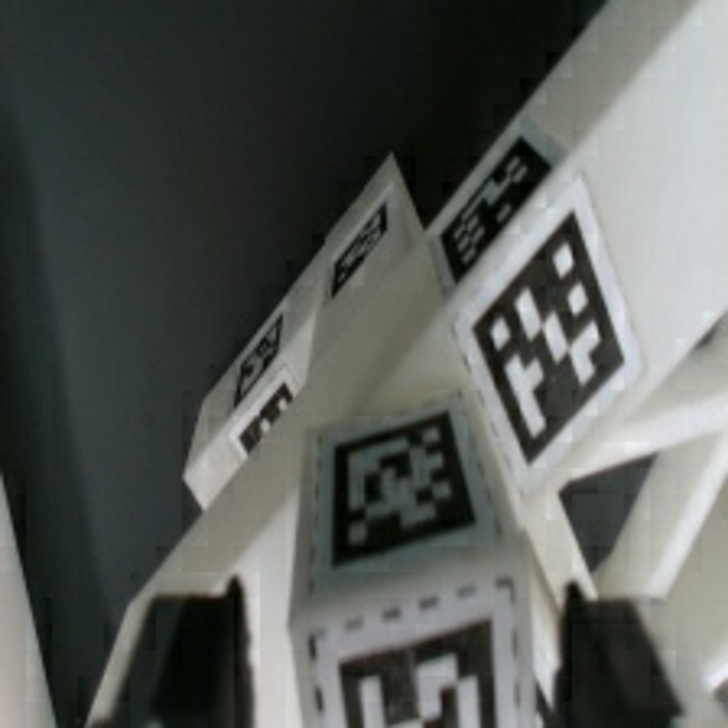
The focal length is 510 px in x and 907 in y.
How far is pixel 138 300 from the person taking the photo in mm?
192

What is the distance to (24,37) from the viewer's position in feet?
0.562

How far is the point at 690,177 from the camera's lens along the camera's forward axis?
0.311ft

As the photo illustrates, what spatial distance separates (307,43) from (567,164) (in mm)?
105

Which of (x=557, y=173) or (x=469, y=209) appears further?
(x=469, y=209)

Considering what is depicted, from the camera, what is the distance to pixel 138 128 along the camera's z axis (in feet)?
0.586

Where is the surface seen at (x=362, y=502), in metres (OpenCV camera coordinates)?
(-0.001, 0.012, 0.075)

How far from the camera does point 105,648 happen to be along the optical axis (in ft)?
0.746

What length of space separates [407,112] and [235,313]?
0.250 feet

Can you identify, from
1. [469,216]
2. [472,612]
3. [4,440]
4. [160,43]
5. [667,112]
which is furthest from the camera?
[4,440]

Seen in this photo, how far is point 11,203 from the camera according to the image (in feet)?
0.601

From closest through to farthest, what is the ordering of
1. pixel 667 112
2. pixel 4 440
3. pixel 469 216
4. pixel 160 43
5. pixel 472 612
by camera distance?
pixel 472 612, pixel 667 112, pixel 469 216, pixel 160 43, pixel 4 440

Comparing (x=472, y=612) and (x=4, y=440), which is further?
(x=4, y=440)

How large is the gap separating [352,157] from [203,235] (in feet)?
0.186

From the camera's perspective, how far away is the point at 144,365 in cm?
19.8

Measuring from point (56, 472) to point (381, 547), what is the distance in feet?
0.614

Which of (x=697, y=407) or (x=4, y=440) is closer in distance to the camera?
(x=697, y=407)

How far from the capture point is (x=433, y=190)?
0.606ft

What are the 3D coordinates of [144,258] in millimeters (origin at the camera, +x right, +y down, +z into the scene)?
(-82, -21, 189)

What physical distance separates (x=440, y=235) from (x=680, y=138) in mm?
49

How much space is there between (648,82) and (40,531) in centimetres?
23.3

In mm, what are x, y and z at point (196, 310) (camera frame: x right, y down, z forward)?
(-65, -10, 193)

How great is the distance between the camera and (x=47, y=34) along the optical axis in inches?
6.75
